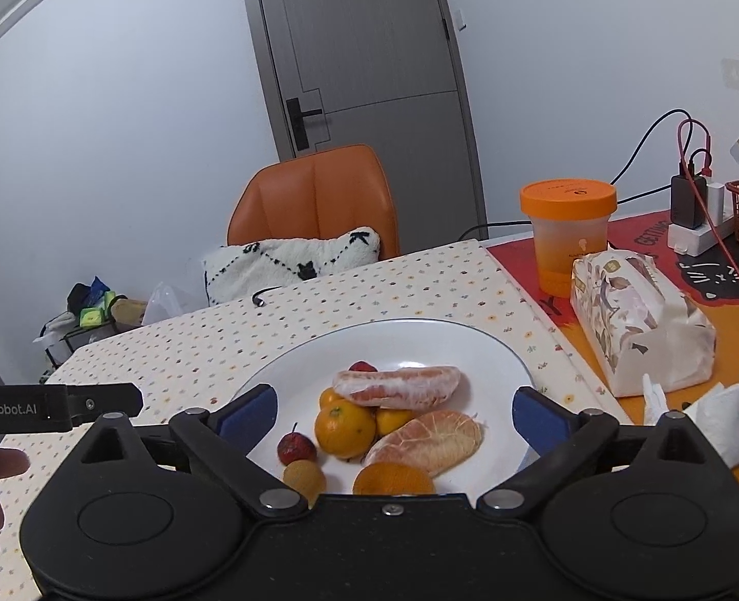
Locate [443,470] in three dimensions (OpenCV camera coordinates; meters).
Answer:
(0.042, 0.099, 0.205)

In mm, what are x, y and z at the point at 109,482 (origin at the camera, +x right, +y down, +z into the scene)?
(-48, 33, 52)

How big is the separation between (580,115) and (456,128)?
0.84m

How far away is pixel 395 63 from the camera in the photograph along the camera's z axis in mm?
1451

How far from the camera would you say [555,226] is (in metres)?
0.32

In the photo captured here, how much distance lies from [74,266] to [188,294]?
2.571 ft

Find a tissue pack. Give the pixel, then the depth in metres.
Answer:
[638,317], 0.205 metres

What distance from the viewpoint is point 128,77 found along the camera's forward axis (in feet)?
4.31

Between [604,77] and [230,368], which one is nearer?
[230,368]

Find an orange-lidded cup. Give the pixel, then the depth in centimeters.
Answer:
[567,229], 31.7 centimeters

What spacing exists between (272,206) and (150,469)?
0.98 meters

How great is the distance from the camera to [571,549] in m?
0.04

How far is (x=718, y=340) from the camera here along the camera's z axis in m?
0.23

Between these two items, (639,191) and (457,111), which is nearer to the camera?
(639,191)

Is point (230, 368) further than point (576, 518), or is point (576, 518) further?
point (230, 368)

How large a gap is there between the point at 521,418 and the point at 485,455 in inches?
3.86

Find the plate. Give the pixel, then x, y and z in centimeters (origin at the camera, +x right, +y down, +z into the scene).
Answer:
(494, 358), at (8.3, 3.9, 24.5)

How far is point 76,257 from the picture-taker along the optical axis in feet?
5.29

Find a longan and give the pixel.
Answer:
(304, 476)

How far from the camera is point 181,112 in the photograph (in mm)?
1435

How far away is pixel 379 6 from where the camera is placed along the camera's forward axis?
1329mm
